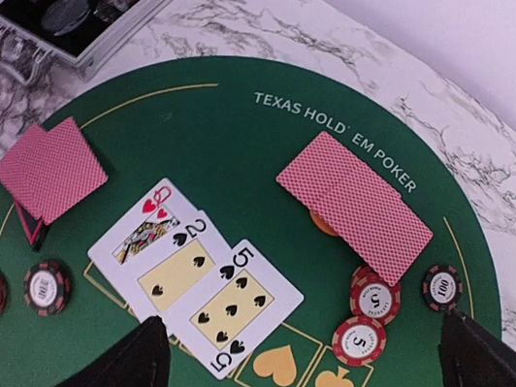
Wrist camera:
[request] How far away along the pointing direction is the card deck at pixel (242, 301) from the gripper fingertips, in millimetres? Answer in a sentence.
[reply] To be level with the card deck at pixel (242, 301), the gripper must still advance 99 millimetres.
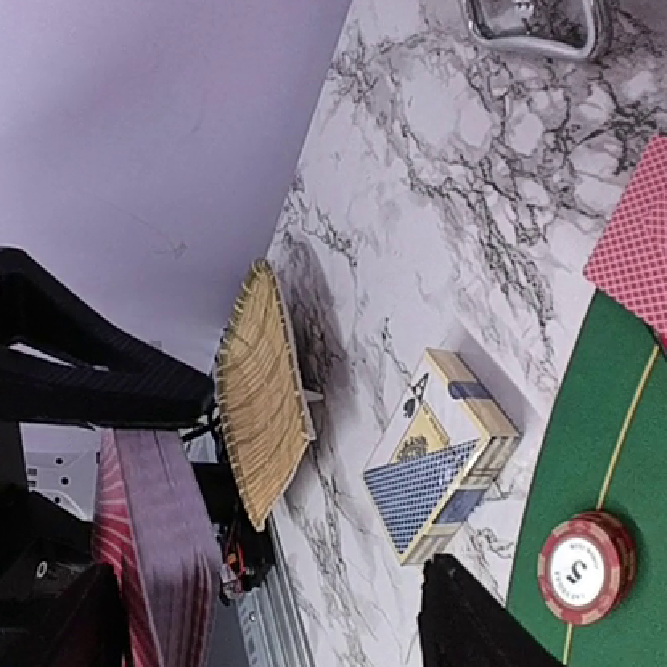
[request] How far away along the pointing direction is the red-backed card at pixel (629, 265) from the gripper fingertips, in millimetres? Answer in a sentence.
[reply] To be level with the red-backed card at pixel (629, 265), the gripper must still advance 95 millimetres.
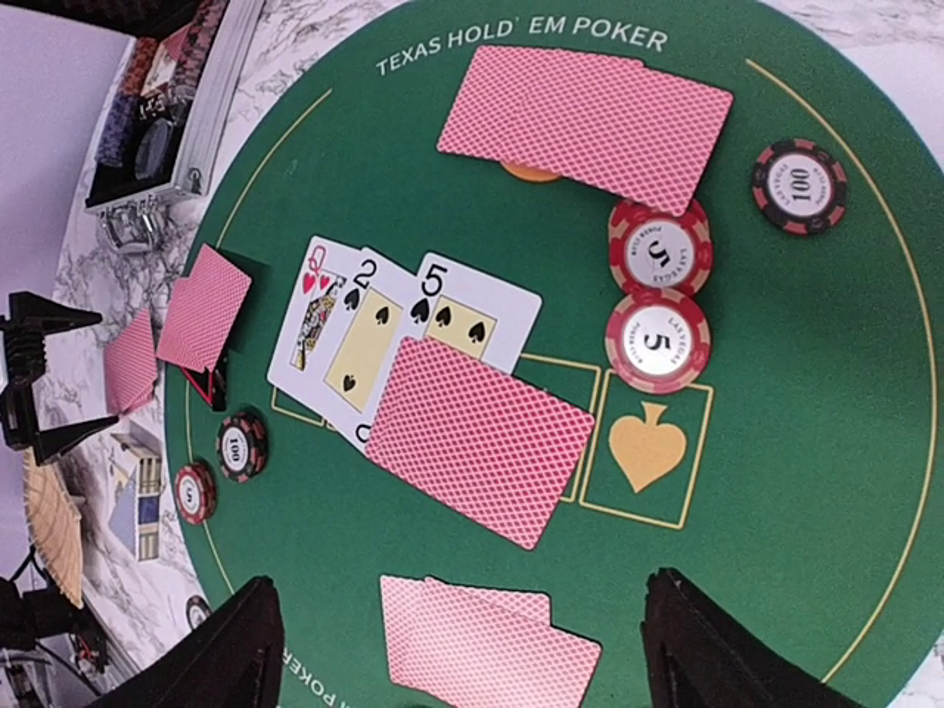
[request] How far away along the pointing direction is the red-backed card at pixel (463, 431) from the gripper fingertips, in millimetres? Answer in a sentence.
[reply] To be level with the red-backed card at pixel (463, 431), the gripper must still advance 122 millimetres.
